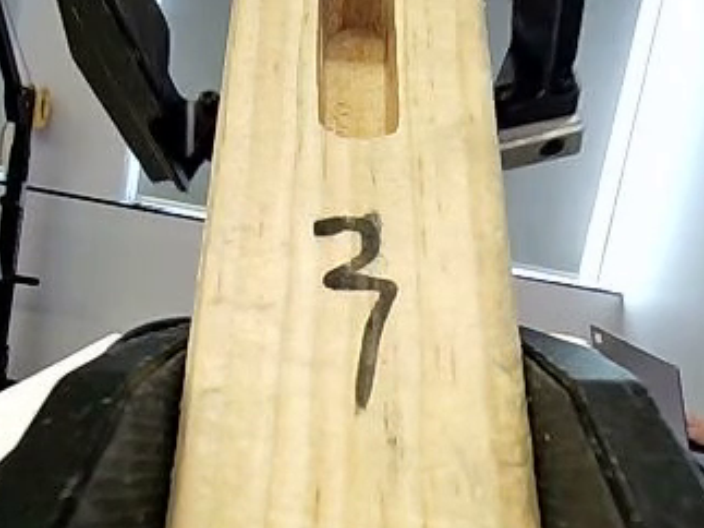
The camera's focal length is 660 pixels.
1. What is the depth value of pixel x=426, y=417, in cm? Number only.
7.3
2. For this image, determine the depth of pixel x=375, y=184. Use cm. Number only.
8.9
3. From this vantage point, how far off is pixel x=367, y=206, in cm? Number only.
8.7
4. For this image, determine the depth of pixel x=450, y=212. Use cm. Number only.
8.7
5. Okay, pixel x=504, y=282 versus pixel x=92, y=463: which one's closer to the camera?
pixel x=92, y=463
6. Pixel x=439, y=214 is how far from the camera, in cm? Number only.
8.6
